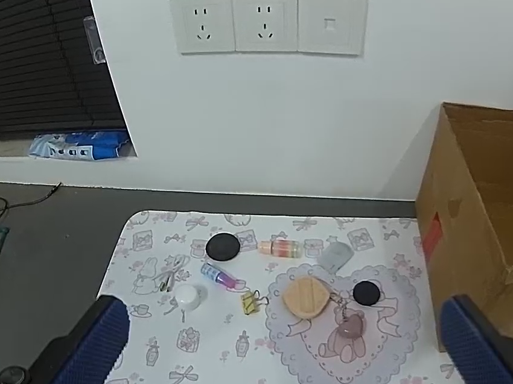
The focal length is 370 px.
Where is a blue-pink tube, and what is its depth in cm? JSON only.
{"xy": [218, 275], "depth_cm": 54.0}
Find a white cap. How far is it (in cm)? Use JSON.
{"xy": [189, 296], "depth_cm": 50.7}
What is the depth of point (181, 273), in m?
0.56
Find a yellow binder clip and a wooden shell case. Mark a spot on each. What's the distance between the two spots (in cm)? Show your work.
Yellow binder clip: at (250, 302), depth ≈ 52.1 cm
Wooden shell case: at (304, 298), depth ≈ 51.0 cm
Offset in the image plane ≈ 7.8 cm
Depth offset = 52.1 - 51.0 = 1.1 cm
Distance = √(offset in the image plane² + depth offset²) = √(7.8² + 1.1²) = 7.9 cm
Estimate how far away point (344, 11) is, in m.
0.42
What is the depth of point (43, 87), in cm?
57.8
